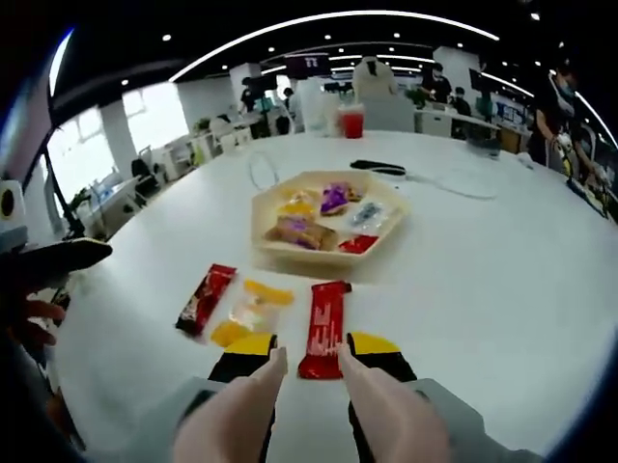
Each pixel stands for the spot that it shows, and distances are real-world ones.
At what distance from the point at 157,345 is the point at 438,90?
4.151 meters

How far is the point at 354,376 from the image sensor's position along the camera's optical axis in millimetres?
70

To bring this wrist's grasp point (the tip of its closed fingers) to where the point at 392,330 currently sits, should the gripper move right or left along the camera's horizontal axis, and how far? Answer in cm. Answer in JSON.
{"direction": "right", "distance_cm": 5.4}

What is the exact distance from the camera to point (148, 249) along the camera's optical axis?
11.78 inches

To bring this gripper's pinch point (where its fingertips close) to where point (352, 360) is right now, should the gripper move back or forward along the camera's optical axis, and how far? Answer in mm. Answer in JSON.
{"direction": "back", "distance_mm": 47}

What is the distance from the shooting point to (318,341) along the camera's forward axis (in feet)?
0.458

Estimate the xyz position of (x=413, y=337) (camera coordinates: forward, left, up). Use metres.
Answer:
(0.138, -0.082, -0.079)

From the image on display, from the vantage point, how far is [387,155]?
1.556ft

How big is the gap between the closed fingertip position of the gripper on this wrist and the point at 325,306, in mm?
34

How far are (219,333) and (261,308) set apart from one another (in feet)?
0.150

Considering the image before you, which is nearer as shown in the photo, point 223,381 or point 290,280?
point 223,381

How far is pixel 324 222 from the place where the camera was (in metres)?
0.262

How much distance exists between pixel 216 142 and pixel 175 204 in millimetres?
3179

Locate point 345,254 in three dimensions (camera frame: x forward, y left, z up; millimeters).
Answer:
(181, -29, -13)

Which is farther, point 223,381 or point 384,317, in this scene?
point 384,317

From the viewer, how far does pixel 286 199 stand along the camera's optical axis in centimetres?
31.7

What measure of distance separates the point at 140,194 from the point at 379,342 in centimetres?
233.2

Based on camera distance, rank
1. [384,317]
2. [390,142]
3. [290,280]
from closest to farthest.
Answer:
[384,317]
[290,280]
[390,142]

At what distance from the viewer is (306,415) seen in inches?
4.08

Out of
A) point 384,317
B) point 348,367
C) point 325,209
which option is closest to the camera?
point 348,367

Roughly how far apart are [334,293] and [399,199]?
0.522ft

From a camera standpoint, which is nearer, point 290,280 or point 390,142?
point 290,280

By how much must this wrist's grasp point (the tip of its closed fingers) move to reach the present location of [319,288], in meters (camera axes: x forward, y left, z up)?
(0.050, 0.005, 0.012)

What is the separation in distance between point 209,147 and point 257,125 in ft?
3.275

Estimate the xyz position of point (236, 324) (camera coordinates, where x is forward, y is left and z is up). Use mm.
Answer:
(153, 64, -71)

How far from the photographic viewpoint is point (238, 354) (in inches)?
2.87

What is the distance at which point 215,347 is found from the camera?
0.499 feet
